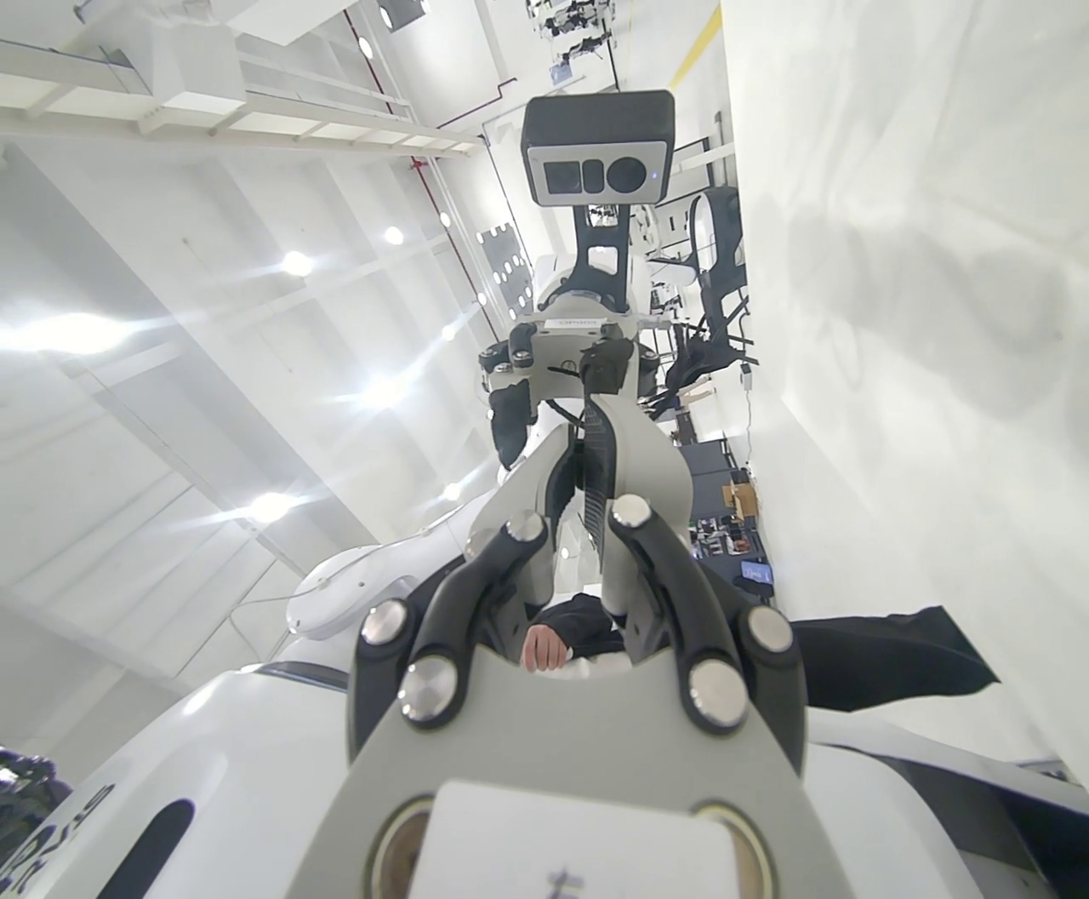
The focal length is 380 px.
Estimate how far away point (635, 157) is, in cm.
16.5
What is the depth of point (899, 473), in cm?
19.7
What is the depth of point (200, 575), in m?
3.808
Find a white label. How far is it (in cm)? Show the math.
Position in the image: (493, 841)
Endpoints: (424, 839), (730, 839)
Apparent size = 730 - 424 = 306 px
True size ~ 3.7 cm
Distance = focal length * true size / apparent size = 380 * 3.7 / 306 = 4.6 cm
